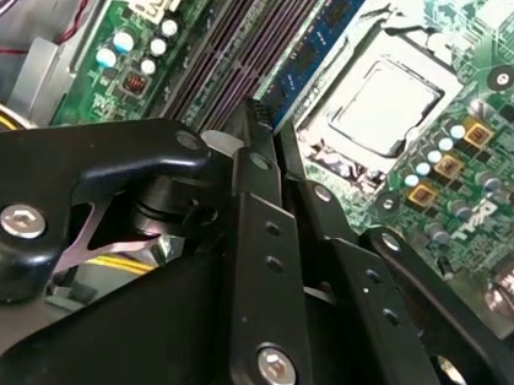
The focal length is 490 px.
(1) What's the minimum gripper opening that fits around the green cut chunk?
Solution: I'd need a view that shows the green cut chunk, and this one doesn't.
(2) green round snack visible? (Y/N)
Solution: N
